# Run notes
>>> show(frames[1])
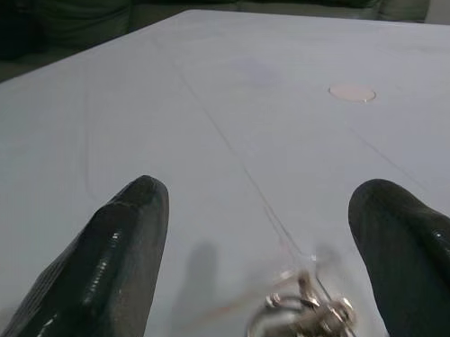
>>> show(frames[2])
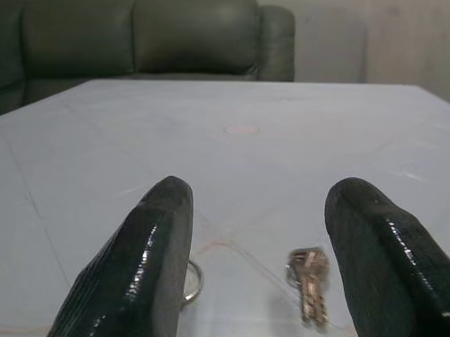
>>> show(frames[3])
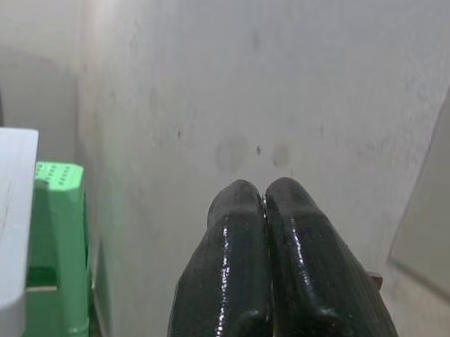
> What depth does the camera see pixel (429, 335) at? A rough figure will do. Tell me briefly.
About 22 centimetres.
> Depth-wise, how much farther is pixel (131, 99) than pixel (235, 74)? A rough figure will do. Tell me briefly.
Roughly 43 centimetres.
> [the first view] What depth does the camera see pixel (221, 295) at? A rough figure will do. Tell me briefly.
The camera is 18 centimetres from pixel (221, 295).
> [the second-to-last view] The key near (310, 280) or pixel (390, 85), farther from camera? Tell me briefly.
It would be pixel (390, 85).
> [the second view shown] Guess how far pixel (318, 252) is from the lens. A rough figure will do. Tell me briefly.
That's 24 centimetres.
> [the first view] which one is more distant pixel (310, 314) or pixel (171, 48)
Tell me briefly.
Pixel (171, 48) lies farther out.
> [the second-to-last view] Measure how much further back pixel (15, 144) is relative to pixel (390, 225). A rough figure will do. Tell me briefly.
Approximately 38 centimetres.
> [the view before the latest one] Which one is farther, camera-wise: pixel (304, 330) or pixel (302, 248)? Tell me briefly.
Pixel (302, 248) is deeper.
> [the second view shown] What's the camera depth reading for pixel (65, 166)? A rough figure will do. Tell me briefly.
Maybe 39 centimetres.
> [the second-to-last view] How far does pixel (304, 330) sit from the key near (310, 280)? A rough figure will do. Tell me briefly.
My estimate is 3 centimetres.
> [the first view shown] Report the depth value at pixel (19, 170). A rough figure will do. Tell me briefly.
The camera is 27 centimetres from pixel (19, 170).
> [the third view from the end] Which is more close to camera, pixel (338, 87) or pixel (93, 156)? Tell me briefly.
Pixel (93, 156), it seems.
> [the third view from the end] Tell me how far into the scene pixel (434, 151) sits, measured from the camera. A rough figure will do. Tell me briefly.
About 29 centimetres from the camera.
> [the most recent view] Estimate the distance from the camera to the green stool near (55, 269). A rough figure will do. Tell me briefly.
The camera is 93 centimetres from the green stool near (55, 269).
